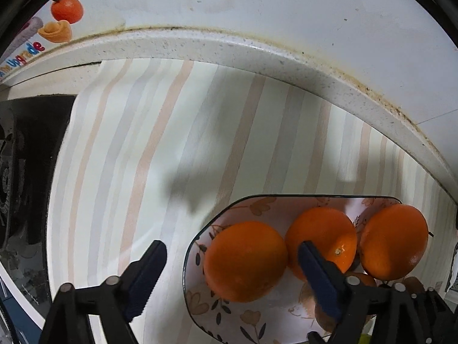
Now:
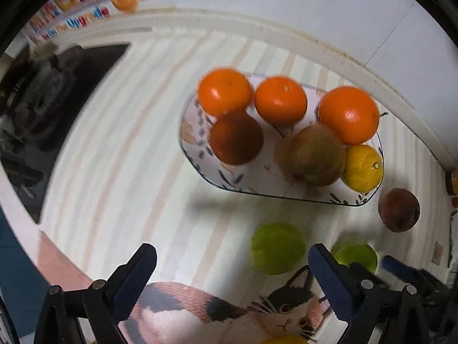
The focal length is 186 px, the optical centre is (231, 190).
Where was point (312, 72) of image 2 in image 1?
[353, 136]
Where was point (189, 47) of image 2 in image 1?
[159, 103]
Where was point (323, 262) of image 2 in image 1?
on the gripper
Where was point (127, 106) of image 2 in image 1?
[97, 230]
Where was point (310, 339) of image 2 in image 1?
out of view
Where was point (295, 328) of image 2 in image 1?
out of view
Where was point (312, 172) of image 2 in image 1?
hidden
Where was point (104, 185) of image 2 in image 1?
hidden
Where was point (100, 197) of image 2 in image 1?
hidden
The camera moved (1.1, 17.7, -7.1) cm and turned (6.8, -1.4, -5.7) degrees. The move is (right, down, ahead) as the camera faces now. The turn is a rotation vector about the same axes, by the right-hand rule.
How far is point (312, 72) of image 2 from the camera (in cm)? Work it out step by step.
Match in image 1: (353, 136)
Lens distortion: too large to triangulate
Depth by eye: about 24.9 cm
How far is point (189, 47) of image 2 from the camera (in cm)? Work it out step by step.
Match in image 1: (159, 103)
Lens distortion: too large to triangulate
Depth by eye: about 25.0 cm
